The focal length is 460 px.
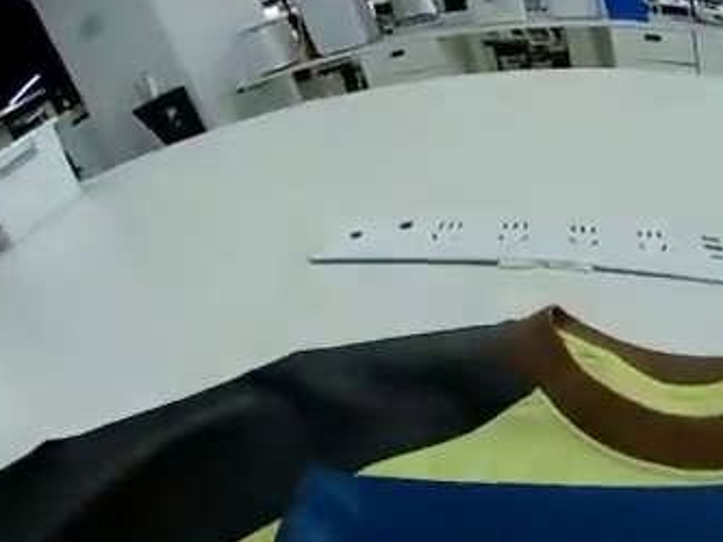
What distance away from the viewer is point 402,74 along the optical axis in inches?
78.37

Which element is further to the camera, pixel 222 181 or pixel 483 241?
pixel 222 181

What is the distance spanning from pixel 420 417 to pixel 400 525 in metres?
0.047

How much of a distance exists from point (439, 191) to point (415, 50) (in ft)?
6.054

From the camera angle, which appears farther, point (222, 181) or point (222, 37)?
point (222, 37)

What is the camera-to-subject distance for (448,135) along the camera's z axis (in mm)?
466

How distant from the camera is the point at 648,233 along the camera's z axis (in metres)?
0.236

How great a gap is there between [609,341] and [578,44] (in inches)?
170.12

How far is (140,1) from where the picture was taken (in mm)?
2010

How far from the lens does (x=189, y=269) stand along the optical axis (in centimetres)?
35.6

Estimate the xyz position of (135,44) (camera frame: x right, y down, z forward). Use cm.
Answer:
(-118.7, -137.2, 216.8)

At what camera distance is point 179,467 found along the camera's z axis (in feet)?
0.555

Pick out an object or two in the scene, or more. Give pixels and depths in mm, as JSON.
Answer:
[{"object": "power strip", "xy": [546, 246], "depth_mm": 249}, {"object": "table", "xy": [213, 302], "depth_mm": 295}]

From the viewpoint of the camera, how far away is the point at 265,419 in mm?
184

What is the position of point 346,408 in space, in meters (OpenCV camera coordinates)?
(-0.005, 0.055, 0.178)

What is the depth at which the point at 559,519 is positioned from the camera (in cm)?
11.3

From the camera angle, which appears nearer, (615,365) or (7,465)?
(615,365)

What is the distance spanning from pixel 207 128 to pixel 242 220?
2217mm
